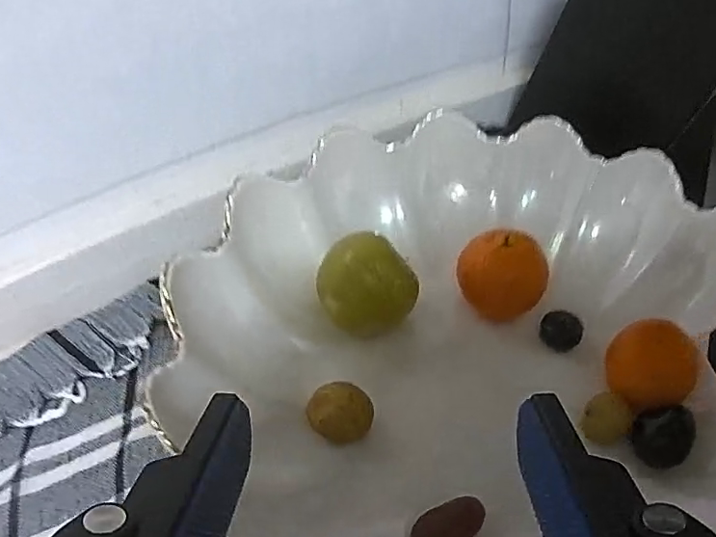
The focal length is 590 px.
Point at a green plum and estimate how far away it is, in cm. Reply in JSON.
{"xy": [367, 284], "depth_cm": 27.0}
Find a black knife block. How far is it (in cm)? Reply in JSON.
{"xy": [659, 31], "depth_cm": 27.5}
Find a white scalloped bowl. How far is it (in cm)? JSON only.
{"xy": [698, 227], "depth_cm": 27.9}
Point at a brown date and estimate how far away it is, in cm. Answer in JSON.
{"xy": [445, 526], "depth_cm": 20.5}
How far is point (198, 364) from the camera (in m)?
0.23
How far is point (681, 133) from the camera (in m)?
0.29
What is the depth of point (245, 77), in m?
0.32
